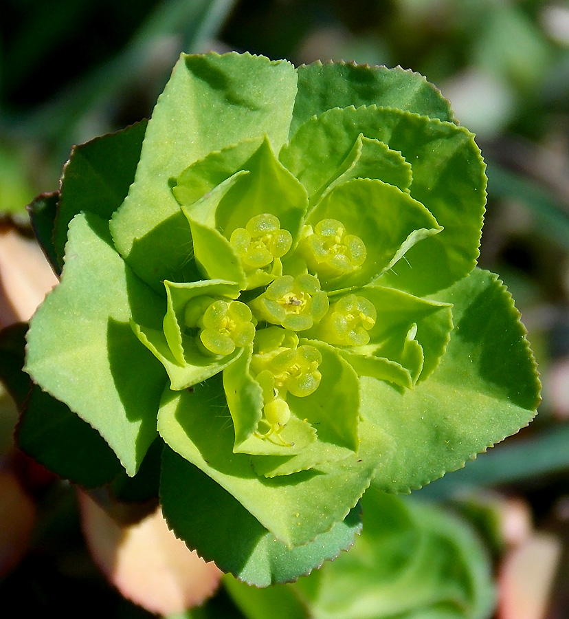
- What distance separates the green leaf near column 99, row 344 from the rosette of leaves near column 274, row 309? Reply in plain English.
- That's roughly 0.3 in.
- Q: distance between the point at column 310, row 351 and the point at column 114, row 429? Reply in plain English.
- Best guess: 0.4 in.
- camera to the green leaf near column 99, row 344 distance pls
Reply in plain English.
- Approximately 2.0 in.
- What depth would a depth sensor at the camera report for the rosette of leaves near column 274, row 309? Reply in plain English.
- Estimated at 2.1 in.
- Depth reading at the point at column 310, row 351? Reply in plain English.
- 2.1 in.
- Depth to the point at column 478, row 396, please. Reply in plain English.
- The depth is 2.2 in.
